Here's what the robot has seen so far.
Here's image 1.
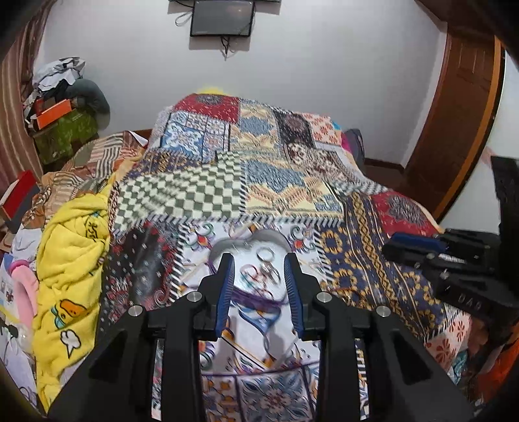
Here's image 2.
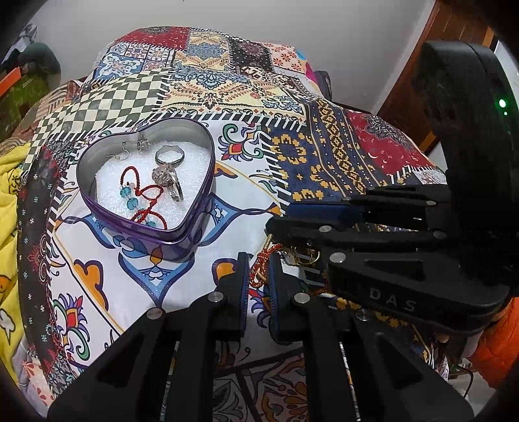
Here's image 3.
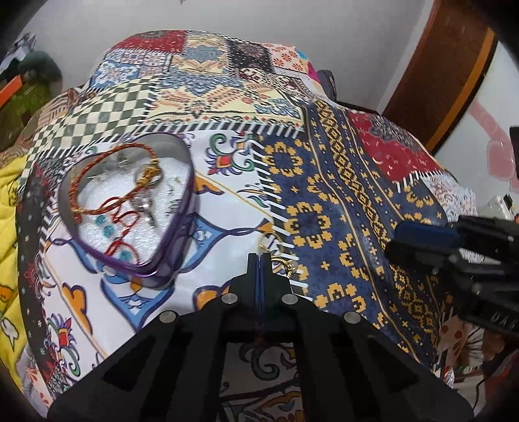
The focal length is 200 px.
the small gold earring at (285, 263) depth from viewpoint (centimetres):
12.6
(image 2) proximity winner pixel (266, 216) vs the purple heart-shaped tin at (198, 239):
purple heart-shaped tin at (198, 239)
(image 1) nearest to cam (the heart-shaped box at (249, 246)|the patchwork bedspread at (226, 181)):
heart-shaped box
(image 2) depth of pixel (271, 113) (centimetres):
19.5
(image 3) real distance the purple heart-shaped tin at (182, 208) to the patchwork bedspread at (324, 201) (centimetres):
11.7
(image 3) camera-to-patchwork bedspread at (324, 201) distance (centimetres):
16.5
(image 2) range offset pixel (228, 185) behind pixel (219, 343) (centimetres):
7.2
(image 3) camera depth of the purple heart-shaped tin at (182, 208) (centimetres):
9.9
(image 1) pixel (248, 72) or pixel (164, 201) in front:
pixel (164, 201)
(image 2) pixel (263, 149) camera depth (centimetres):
18.8
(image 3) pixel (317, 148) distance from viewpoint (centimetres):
20.1
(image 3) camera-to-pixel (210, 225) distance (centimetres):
12.8
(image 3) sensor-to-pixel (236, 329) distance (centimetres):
6.5
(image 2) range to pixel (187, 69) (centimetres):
21.6
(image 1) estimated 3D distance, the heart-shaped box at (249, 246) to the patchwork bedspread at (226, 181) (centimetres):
12.9
